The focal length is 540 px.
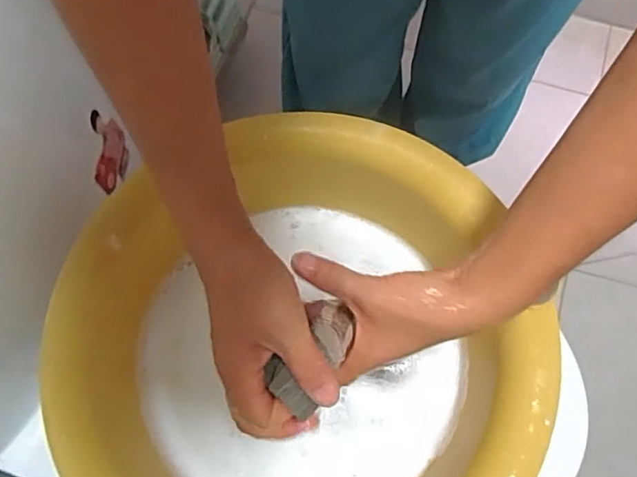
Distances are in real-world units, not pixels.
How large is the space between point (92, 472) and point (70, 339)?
9.3 centimetres

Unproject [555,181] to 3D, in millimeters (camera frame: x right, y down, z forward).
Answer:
(131, -31, 290)

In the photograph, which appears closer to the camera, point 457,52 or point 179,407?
point 179,407

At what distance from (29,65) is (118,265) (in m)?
0.237

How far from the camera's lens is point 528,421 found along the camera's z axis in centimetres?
37.8

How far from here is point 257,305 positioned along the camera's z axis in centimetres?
30.4

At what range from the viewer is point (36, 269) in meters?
0.553

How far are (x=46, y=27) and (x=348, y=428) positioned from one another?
47.1 cm

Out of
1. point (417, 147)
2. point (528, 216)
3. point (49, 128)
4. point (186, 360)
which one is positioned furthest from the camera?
point (49, 128)

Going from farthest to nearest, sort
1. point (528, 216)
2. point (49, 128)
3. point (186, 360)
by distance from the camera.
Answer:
point (49, 128) → point (186, 360) → point (528, 216)

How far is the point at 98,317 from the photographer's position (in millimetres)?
410

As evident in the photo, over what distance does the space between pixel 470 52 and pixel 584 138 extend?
0.332 metres

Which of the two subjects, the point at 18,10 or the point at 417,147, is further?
the point at 18,10

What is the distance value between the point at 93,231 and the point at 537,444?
1.184 feet

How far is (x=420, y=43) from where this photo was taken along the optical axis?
665 millimetres

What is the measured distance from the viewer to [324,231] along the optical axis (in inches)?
20.40

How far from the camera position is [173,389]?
47.2 centimetres

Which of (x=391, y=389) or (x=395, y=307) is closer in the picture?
(x=395, y=307)

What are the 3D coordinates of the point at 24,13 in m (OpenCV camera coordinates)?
(-0.267, -0.205, 0.509)

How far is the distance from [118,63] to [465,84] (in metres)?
0.443

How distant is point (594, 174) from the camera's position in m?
0.271

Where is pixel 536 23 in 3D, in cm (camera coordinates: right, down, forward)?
(22.0, -21.6, 53.4)

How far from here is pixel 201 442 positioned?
1.487ft
